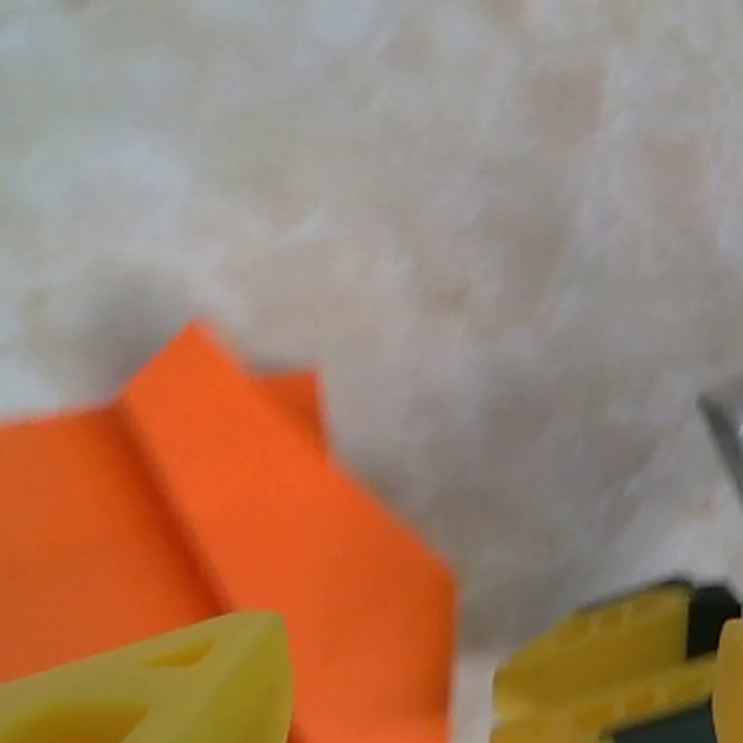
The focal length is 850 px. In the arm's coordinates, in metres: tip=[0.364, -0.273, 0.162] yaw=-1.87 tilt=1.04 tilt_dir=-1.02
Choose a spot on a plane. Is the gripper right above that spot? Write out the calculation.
Plane: pixel (232, 512)
Spot straight below the gripper: (26, 605)
Gap right in the image ≈ 0.034 m
Gap up in the image ≈ 0.021 m
Image right, in the arm's axes = (cos(yaw), sin(yaw)) = (cos(-1.87), sin(-1.87)) = (-0.295, -0.956)
Image up, in the arm's axes = (-sin(yaw), cos(yaw)) = (0.956, -0.295)
Move = gap right · image right + gap up · image up = 0.034 · (-0.295, -0.956) + 0.021 · (0.956, -0.295) = (0.010, -0.039) m
New position = tip + move = (0.364, -0.273) + (0.010, -0.039) = (0.374, -0.312) m
Length of the move = √(0.010² + (-0.039)²) = 0.040 m
Lined up (within 0.02 m)? 0.040 ≥ 0.02, so no
